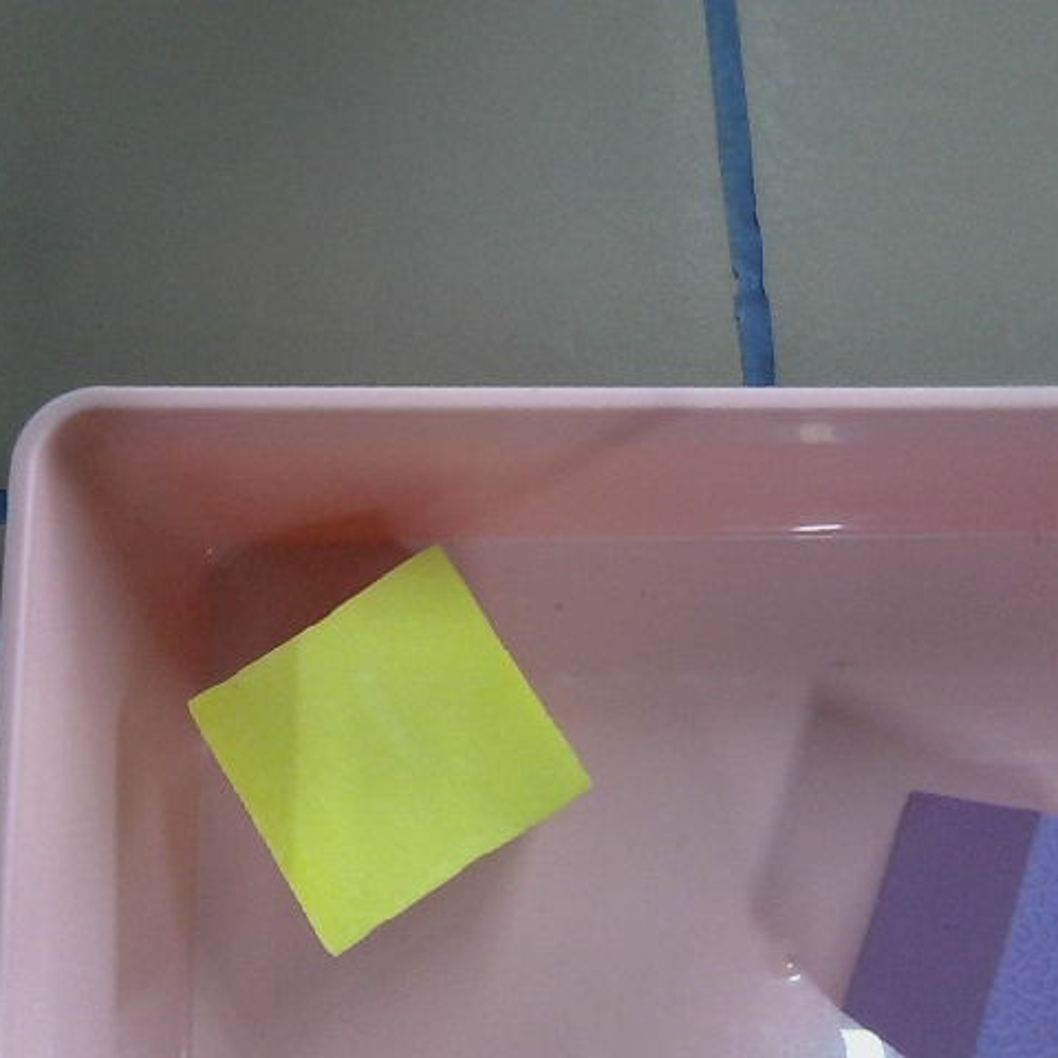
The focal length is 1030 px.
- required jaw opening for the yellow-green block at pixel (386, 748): 0.06 m
